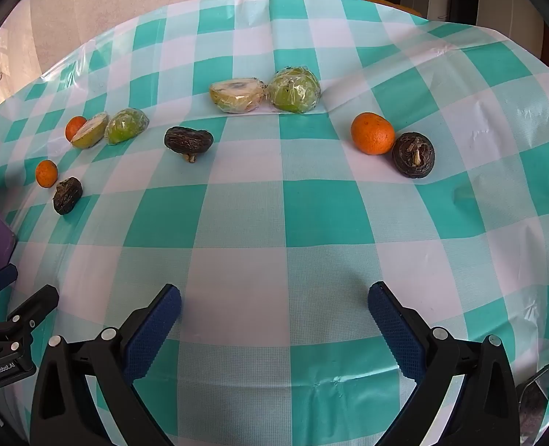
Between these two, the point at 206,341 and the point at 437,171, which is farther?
the point at 437,171

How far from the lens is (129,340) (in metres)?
0.06

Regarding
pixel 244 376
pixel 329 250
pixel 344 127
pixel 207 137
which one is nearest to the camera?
pixel 244 376

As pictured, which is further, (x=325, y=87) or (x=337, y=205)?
(x=325, y=87)

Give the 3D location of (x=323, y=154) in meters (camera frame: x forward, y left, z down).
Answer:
(0.184, -0.042, -0.058)

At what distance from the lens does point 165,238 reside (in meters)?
0.14

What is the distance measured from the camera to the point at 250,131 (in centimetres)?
20.9

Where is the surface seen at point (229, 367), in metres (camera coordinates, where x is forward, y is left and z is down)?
(0.092, 0.022, 0.070)

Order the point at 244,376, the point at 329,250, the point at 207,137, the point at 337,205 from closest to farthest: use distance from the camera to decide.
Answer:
the point at 244,376 → the point at 329,250 → the point at 337,205 → the point at 207,137

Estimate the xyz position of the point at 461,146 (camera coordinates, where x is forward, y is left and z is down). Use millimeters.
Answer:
(132, -156, -65)

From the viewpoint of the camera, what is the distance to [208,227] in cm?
14.2

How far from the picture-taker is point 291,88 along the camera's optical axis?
209 millimetres

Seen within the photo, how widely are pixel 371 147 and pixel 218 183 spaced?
5.17 inches

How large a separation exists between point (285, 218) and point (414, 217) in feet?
0.32

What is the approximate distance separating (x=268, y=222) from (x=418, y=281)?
0.10m

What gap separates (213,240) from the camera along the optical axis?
0.14 meters

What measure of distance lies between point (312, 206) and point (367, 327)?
0.09 meters

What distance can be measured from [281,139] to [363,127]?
7.5 cm

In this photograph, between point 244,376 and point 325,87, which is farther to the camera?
point 325,87

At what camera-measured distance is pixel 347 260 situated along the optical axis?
12.6 cm

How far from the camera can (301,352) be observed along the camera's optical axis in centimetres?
9.7

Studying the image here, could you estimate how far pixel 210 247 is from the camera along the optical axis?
0.13m

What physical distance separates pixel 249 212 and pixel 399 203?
0.364 feet
